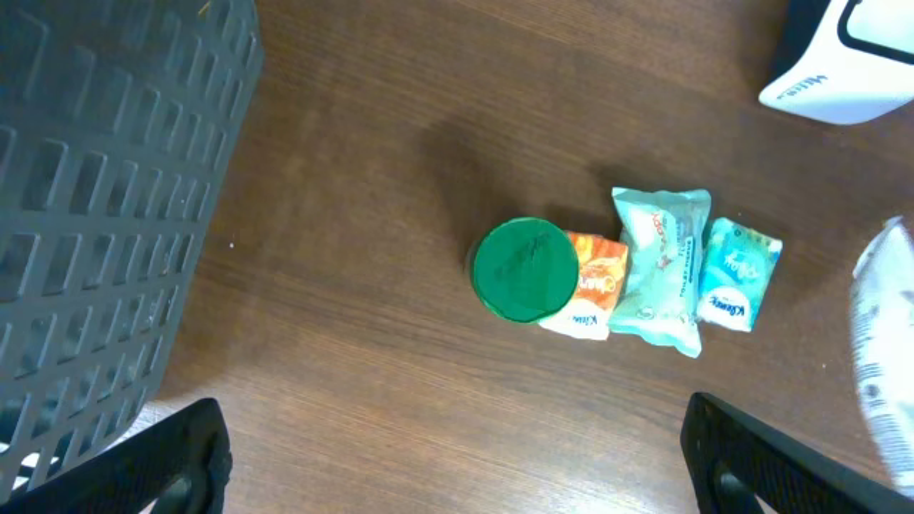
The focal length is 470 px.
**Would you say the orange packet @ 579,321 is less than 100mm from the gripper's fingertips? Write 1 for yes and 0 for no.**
0

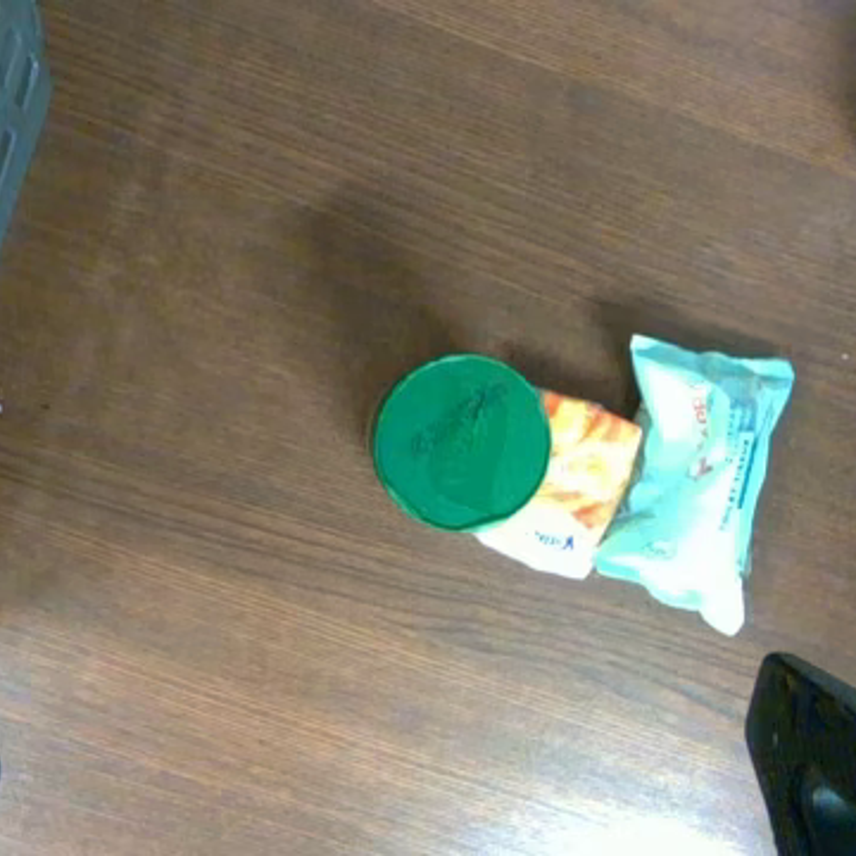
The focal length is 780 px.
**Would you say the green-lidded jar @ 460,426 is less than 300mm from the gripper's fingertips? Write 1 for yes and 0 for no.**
1

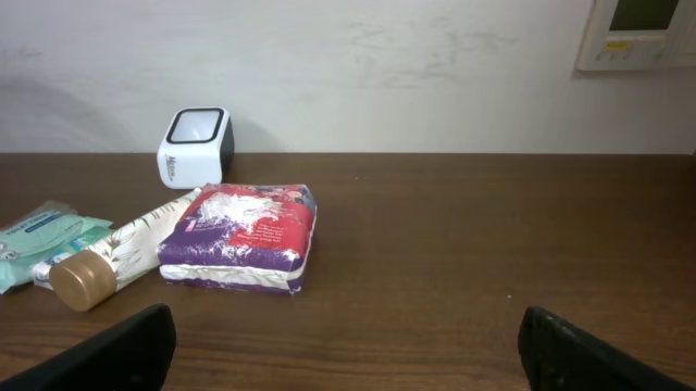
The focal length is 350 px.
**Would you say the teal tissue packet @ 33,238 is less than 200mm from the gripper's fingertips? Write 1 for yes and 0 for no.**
0

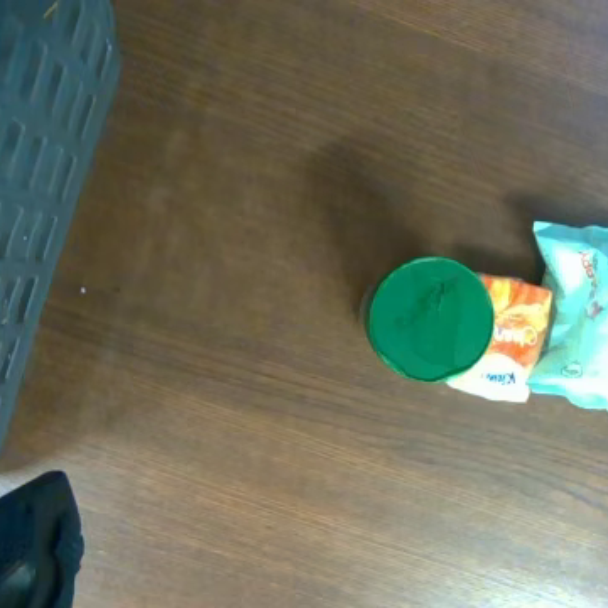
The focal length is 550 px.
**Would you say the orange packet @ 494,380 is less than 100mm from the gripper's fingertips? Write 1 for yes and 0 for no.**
0

